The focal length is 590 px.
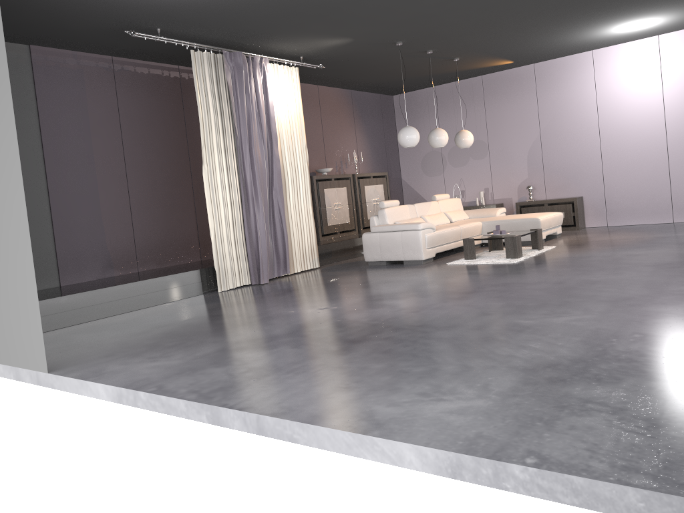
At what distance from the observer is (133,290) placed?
6258mm

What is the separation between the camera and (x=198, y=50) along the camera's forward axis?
22.7ft

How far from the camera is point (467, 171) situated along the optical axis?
11588 millimetres

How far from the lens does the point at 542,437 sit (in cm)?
213

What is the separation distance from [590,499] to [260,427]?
1433 millimetres

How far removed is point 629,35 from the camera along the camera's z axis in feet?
30.2

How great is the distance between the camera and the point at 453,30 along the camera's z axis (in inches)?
307

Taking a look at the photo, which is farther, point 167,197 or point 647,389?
point 167,197

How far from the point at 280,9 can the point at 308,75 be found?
332 centimetres

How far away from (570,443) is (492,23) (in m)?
6.67

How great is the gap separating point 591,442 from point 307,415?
3.82 feet

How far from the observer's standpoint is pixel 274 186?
7.62 meters

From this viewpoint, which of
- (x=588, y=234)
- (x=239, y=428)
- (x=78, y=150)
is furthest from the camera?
(x=588, y=234)

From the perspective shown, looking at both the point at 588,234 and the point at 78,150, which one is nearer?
the point at 78,150

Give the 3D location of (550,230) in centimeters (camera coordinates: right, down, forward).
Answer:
(310, 4, 879)

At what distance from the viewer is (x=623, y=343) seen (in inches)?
125

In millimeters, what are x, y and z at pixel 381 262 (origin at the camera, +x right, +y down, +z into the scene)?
(534, 478, 7952)

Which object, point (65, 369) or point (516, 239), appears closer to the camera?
point (65, 369)

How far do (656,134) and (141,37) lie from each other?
7922 millimetres

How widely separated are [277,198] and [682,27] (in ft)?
22.0

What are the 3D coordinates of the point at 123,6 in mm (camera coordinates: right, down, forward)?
(-2101, -2121, 5681)

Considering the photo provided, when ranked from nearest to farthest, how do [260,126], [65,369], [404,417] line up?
[404,417] < [65,369] < [260,126]

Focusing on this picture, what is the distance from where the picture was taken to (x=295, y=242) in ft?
26.5
